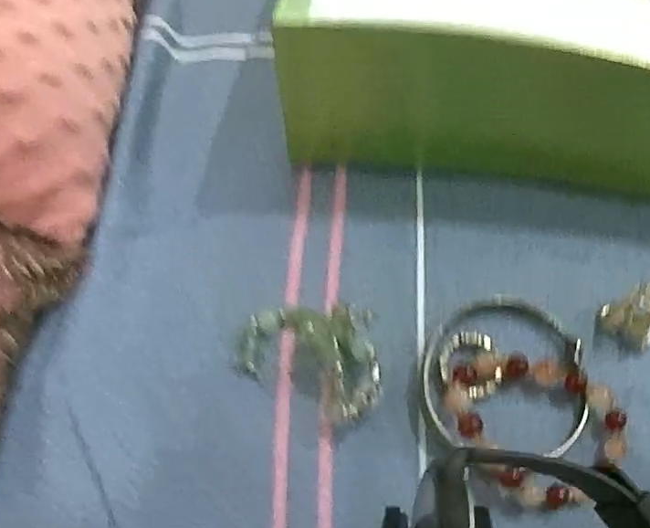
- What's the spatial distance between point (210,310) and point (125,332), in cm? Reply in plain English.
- I get 3.3 centimetres.
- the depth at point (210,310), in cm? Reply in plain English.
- Roughly 19.8 centimetres.
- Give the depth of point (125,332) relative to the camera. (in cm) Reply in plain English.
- It's roughly 19.5 centimetres from the lens.
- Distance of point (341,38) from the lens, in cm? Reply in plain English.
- 16.9 centimetres or so.
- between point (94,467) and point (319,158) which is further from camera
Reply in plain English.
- Point (319,158) is more distant.
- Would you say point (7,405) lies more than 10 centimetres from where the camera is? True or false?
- True.
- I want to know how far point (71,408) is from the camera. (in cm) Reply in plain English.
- Close to 18.1 centimetres.
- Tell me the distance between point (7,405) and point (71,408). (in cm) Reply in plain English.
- Looks like 3.1 centimetres.
